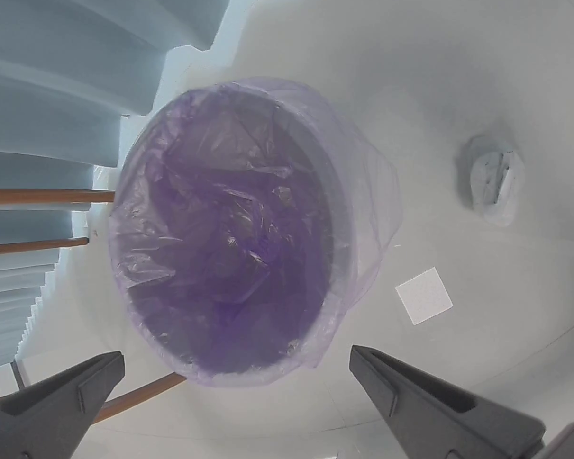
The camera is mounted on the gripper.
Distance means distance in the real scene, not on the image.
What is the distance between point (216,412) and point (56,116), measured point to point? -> 714 millimetres.
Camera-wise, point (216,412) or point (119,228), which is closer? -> Point (119,228).
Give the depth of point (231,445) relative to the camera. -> 428 millimetres.
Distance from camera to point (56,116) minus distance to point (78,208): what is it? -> -273 millimetres.
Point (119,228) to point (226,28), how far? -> 453 millimetres.
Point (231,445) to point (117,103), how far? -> 776 millimetres.
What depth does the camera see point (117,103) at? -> 387 millimetres.
